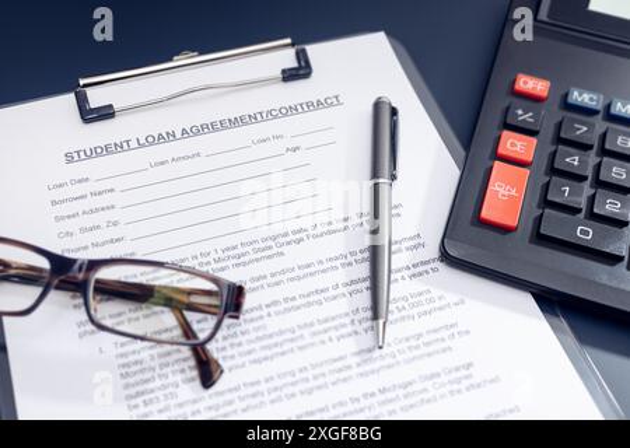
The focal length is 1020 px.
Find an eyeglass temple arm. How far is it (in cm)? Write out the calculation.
Position in the image: (199, 353)
Edges: (177, 308), (214, 382)
Span in the image = √((214 - 177)² + (382 - 308)²) = 83 px
Actual span ≈ 3.7 cm
Depth = focal length · actual span / span in the image = 1020 · 3.7 / 83 = 45.5 cm
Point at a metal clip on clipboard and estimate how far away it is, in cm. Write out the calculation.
Position in the image: (181, 63)
Edges: (77, 100), (307, 55)
Span in the image = √((307 - 77)² + (100 - 55)²) = 234 px
Actual span ≈ 11.9 cm
Depth = focal length · actual span / span in the image = 1020 · 11.9 / 234 = 51.9 cm
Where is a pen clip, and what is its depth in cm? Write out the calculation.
Position in the image: (395, 143)
Edges: (394, 107), (394, 179)
Span in the image = 179 - 107 = 72 px
Actual span ≈ 3.7 cm
Depth = focal length · actual span / span in the image = 1020 · 3.7 / 72 = 52.4 cm
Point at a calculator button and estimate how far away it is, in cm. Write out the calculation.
Position in the image: (504, 196)
Edges: (497, 226), (511, 165)
Span in the image = √((511 - 497)² + (226 - 165)²) = 63 px
Actual span ≈ 2.9 cm
Depth = focal length · actual span / span in the image = 1020 · 2.9 / 63 = 47.0 cm
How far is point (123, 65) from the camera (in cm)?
53.1
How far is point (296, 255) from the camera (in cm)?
47.8
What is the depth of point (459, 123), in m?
0.52
